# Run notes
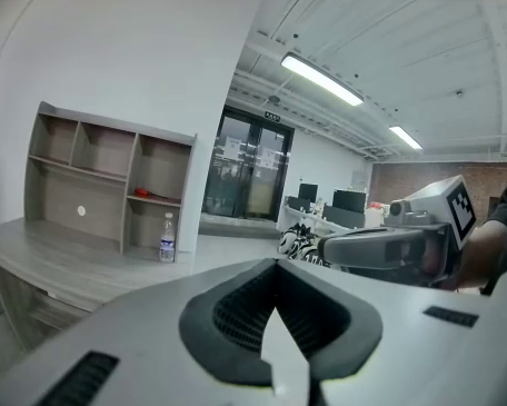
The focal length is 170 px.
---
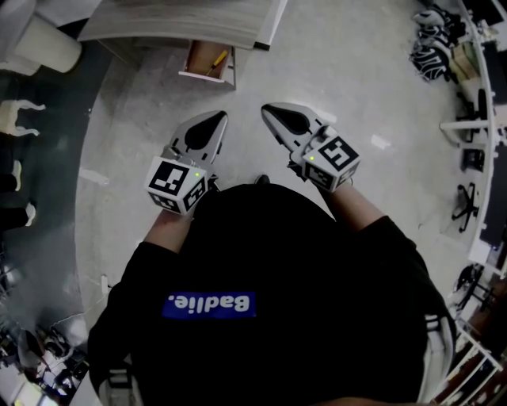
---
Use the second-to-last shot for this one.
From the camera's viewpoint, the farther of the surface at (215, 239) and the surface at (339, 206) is the surface at (215, 239).
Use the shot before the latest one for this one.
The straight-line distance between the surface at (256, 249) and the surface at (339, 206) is 5.2ft.
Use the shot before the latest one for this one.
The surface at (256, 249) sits 9.7ft from the camera.
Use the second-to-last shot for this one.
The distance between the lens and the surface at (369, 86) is 5.7ft.
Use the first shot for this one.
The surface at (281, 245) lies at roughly 9.5ft from the camera.
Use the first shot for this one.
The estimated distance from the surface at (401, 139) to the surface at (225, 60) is 13.2ft.
